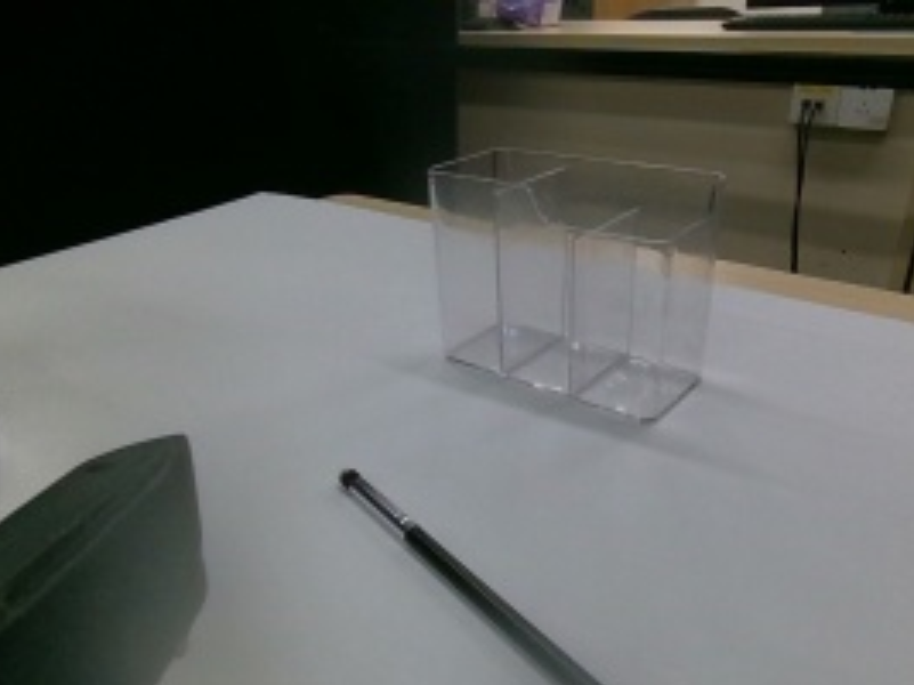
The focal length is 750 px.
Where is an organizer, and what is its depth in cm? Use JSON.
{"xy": [573, 234], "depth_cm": 31.6}
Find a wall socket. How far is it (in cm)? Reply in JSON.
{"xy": [857, 107], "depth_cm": 131.8}
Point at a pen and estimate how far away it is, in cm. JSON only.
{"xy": [569, 676], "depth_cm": 21.2}
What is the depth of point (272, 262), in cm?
55.7
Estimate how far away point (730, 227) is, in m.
1.548
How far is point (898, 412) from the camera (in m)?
0.337
